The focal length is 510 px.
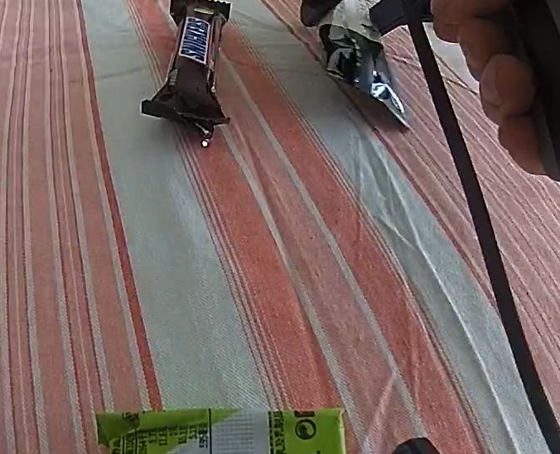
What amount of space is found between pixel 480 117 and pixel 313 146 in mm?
104

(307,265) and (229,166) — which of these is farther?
(229,166)

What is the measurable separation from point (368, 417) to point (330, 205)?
0.076 metres

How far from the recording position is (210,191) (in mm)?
169

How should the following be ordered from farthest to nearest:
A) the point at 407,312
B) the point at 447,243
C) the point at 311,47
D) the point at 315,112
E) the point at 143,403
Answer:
the point at 311,47 > the point at 315,112 > the point at 447,243 > the point at 407,312 > the point at 143,403

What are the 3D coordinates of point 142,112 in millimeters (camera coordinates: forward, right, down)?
(180, -49, -43)

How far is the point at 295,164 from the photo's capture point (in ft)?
0.610

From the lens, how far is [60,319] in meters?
0.125

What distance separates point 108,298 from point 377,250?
8.5 cm

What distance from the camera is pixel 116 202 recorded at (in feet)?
0.521

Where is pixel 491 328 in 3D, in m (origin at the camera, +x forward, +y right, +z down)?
(0.150, 0.068, 0.029)

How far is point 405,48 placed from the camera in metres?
0.282

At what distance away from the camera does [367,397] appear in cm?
12.6

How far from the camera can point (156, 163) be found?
0.573 feet

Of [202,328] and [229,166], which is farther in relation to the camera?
[229,166]

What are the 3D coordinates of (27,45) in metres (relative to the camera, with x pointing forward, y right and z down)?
(0.230, -0.125, -0.100)

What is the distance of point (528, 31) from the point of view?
0.120 m

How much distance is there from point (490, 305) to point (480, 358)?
0.022 metres

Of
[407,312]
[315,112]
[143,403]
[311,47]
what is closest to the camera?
[143,403]

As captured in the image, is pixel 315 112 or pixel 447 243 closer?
pixel 447 243

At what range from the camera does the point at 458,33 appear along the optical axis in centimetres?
14.5

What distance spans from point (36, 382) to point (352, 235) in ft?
0.347
